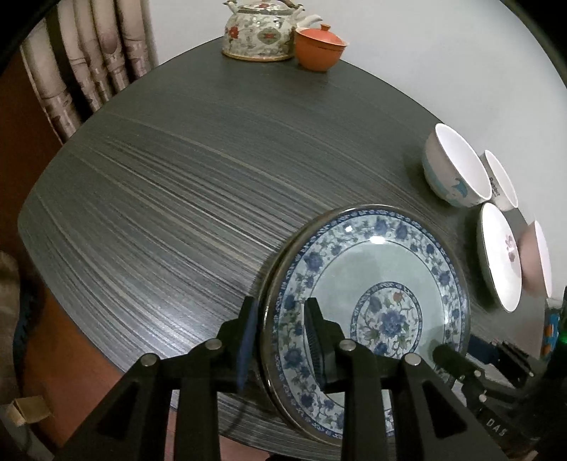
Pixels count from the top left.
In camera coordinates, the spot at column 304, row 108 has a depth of 0.266 metres.
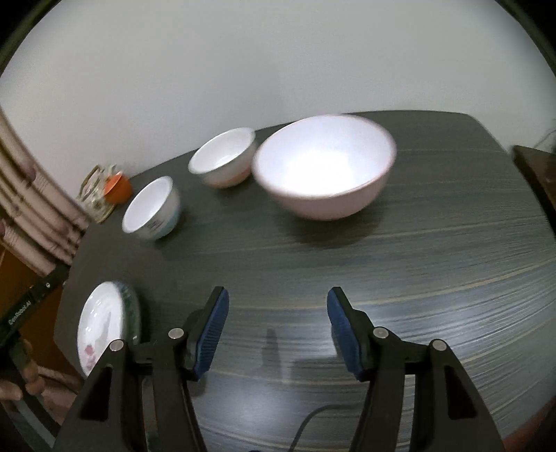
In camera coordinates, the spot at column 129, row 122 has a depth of 0.422 metres.
